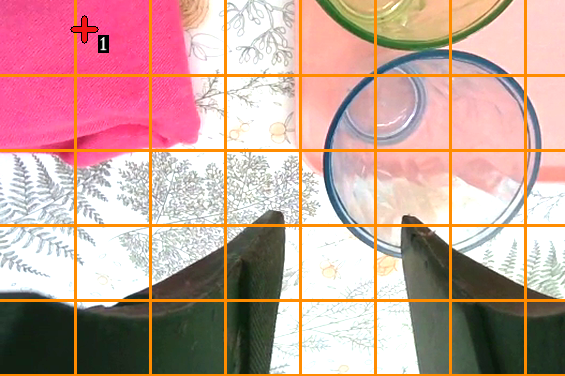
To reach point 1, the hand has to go left.
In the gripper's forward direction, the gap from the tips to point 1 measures 12.6 cm.
